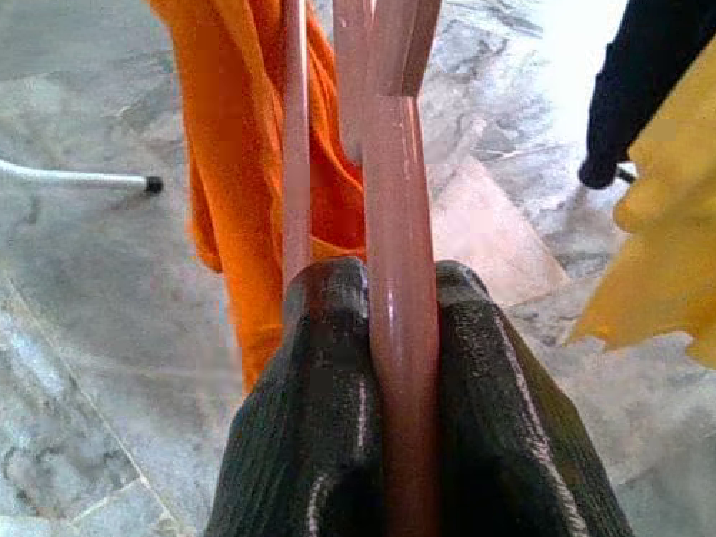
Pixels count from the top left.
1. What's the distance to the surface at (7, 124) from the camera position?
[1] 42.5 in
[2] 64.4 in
[1] 42.5 in
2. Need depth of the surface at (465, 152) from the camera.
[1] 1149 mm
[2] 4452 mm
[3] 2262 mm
[1] 1149 mm
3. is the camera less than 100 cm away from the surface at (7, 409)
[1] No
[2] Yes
[2] Yes
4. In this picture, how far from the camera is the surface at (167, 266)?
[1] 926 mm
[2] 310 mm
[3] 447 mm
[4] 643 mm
[1] 926 mm
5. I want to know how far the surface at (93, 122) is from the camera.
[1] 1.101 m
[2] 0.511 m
[1] 1.101 m
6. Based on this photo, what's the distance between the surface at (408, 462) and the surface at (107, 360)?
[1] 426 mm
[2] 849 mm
[2] 849 mm
